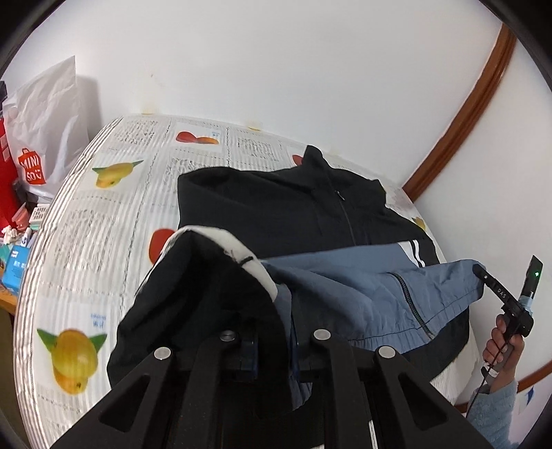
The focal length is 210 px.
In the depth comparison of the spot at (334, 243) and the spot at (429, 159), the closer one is the spot at (334, 243).
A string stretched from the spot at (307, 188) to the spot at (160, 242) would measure 239mm.
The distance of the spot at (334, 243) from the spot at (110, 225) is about 299mm.
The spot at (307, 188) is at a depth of 340mm.
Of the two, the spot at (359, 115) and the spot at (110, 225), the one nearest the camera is the spot at (110, 225).
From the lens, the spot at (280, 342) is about 95mm away.
